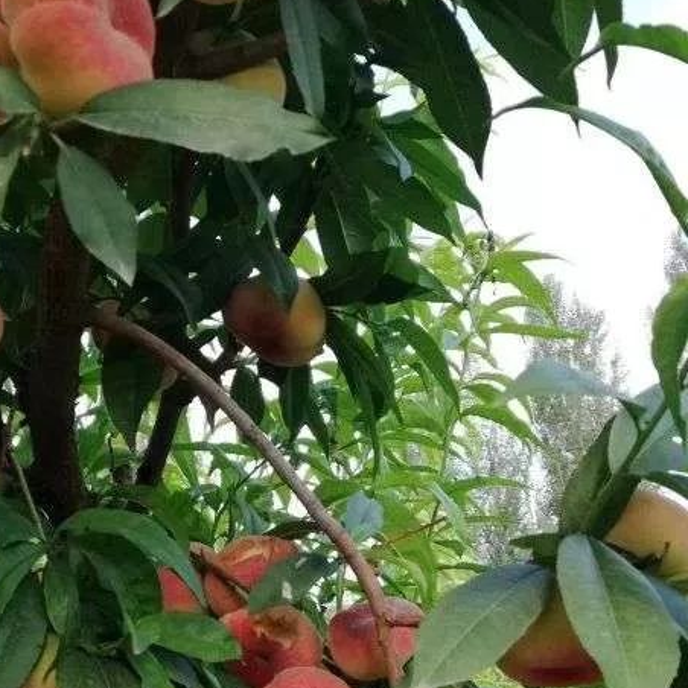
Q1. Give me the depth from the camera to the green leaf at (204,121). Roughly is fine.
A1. Measured from the camera, the green leaf at (204,121) is 69 centimeters away.

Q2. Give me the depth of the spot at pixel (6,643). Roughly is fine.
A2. Measured from the camera, the spot at pixel (6,643) is 88 centimeters away.

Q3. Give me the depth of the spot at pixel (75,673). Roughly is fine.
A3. Measured from the camera, the spot at pixel (75,673) is 89 centimeters away.

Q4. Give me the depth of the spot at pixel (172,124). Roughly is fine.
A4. Measured from the camera, the spot at pixel (172,124) is 69 centimeters away.

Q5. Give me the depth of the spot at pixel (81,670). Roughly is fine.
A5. Measured from the camera, the spot at pixel (81,670) is 89 centimeters away.

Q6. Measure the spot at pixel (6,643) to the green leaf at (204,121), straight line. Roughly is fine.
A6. distance from the spot at pixel (6,643) to the green leaf at (204,121) is roughly 28 centimeters

